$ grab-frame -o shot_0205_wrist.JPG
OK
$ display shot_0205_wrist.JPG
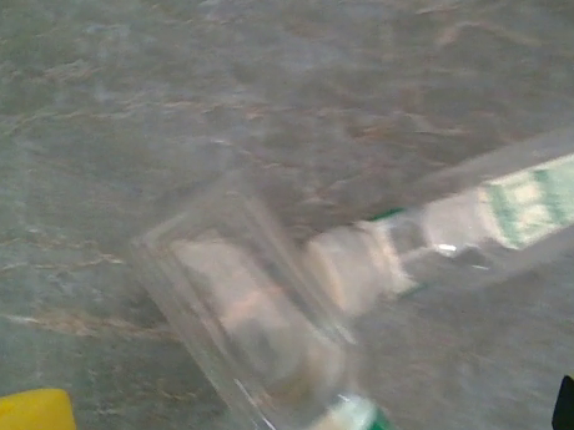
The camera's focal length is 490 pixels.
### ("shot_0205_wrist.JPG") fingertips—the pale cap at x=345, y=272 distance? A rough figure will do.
Around 12 centimetres, I'd say.

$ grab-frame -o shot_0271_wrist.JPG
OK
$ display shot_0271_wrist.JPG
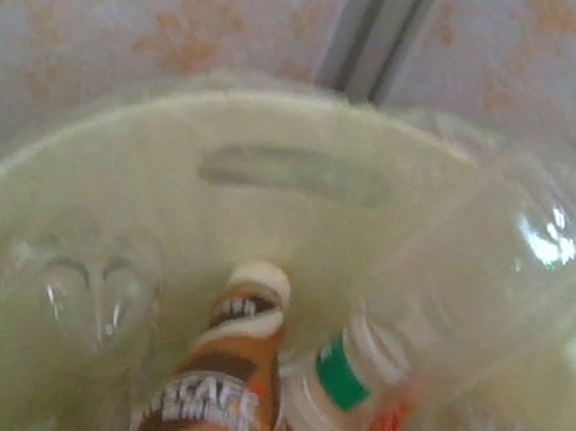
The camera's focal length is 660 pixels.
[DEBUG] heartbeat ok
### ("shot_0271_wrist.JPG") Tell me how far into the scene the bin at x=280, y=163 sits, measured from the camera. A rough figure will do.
Looks like 29 centimetres.

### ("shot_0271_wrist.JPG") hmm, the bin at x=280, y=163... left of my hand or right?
The answer is left.

